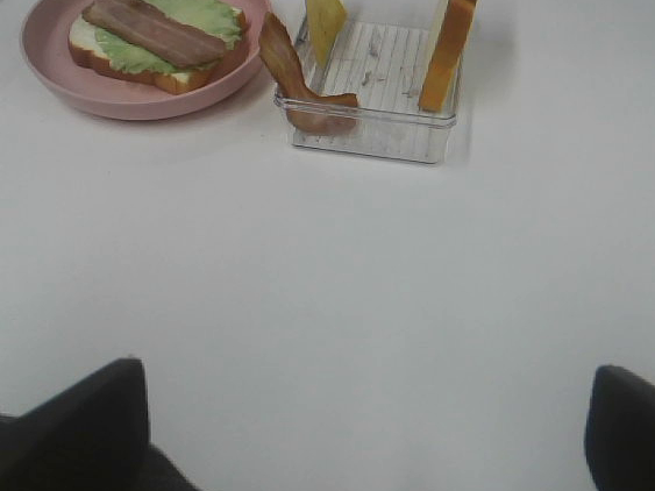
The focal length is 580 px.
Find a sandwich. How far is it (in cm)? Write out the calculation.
Location: (175, 43)
Edges: (69, 44), (247, 44)
Span in the image = 247 - 69 = 178 px
Real span ~ 14.3 cm
Depth = focal length * real span / span in the image = 580 * 14.3 / 178 = 46.6 cm
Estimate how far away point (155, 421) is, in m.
0.33
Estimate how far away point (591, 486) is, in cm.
31.5
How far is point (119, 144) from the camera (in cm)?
45.0
